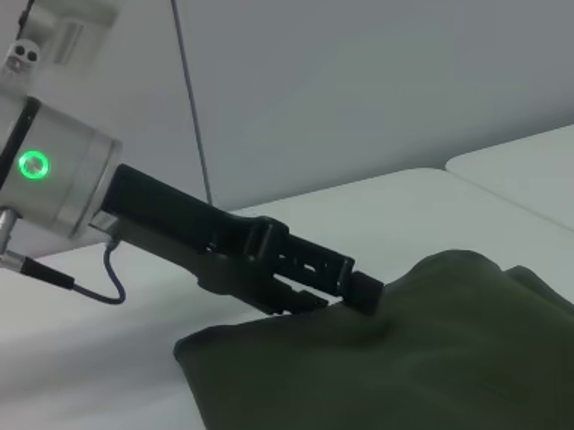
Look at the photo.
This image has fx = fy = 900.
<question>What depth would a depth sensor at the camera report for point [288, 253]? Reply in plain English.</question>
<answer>Roughly 506 mm from the viewpoint.</answer>
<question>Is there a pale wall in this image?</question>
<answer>Yes</answer>
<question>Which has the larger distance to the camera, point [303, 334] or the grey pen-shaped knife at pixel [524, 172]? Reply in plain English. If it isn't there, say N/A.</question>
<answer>N/A</answer>
